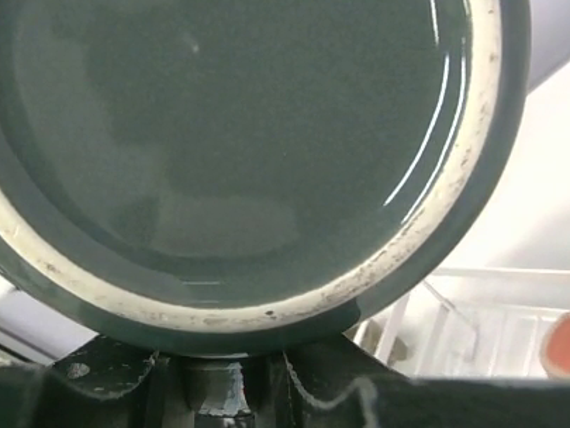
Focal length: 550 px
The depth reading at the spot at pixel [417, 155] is 7.3 cm.
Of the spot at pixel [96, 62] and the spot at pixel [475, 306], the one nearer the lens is the spot at pixel [96, 62].
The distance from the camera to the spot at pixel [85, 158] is 7.1 cm.
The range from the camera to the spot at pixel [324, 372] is 7.5 cm.
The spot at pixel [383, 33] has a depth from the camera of 7.0 cm.
